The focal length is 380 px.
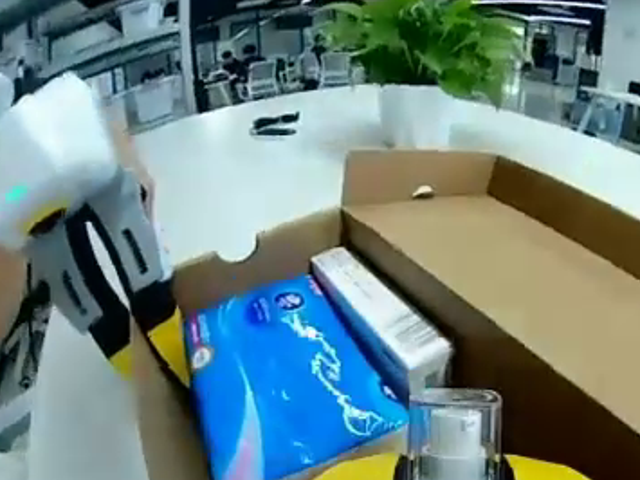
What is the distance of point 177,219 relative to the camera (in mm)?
528

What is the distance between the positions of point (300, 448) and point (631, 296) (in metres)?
0.209

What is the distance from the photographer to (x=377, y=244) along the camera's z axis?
0.747ft

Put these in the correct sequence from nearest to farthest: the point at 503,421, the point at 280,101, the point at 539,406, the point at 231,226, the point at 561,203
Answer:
the point at 539,406
the point at 503,421
the point at 561,203
the point at 231,226
the point at 280,101

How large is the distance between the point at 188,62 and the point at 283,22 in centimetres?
372.0

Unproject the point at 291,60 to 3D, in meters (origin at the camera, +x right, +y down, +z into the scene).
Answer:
(-0.568, -2.542, 5.051)

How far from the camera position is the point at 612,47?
329.8 cm

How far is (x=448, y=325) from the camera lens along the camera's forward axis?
0.176 m

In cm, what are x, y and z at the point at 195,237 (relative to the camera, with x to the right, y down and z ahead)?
(-16.1, -0.7, 46.9)

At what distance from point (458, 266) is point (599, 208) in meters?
0.138

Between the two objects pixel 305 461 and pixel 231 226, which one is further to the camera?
pixel 231 226

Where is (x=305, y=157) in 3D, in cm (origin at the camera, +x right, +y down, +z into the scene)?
(-3.1, -15.0, 69.6)

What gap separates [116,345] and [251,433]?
100 millimetres

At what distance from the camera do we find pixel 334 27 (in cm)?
67.5

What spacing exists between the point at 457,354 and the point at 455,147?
0.609 meters

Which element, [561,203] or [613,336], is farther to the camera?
[561,203]

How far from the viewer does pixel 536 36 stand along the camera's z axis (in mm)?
3981

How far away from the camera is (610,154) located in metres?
0.677

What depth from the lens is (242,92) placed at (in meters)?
4.710

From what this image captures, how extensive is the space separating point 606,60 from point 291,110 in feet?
15.034

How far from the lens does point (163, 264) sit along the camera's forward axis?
0.662 feet

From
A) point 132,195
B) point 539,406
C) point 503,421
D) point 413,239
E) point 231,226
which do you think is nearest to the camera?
point 539,406

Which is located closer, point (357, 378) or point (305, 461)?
point (305, 461)
